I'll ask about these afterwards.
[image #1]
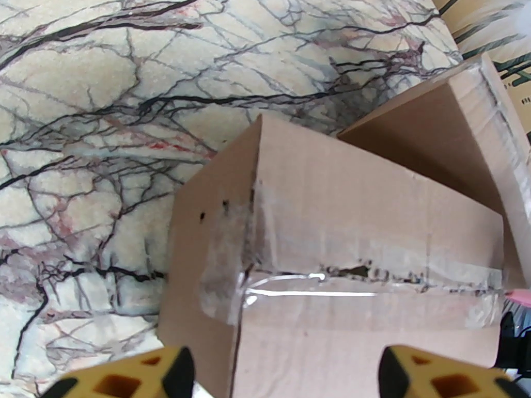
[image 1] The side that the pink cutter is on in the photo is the right.
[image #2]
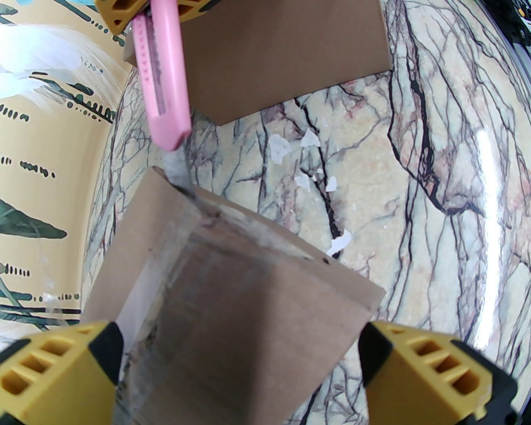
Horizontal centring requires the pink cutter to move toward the right.
